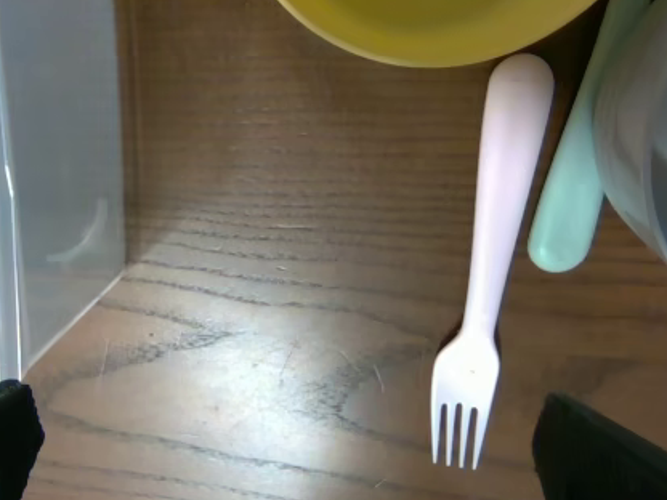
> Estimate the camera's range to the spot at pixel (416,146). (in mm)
about 198 mm
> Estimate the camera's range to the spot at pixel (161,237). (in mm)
about 212 mm
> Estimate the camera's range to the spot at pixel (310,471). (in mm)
about 239 mm
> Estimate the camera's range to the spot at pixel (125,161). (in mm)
about 204 mm
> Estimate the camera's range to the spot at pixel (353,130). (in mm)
about 197 mm
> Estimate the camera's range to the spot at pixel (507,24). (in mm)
about 152 mm
